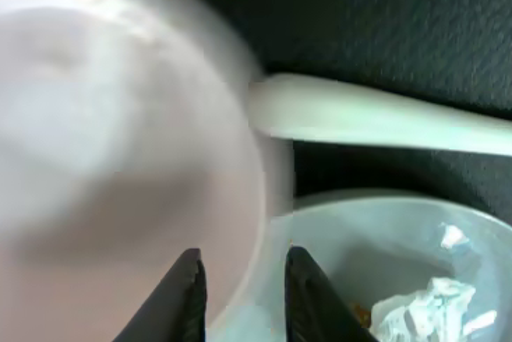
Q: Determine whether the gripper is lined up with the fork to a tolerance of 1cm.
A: nope
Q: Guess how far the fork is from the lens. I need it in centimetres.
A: 15.3
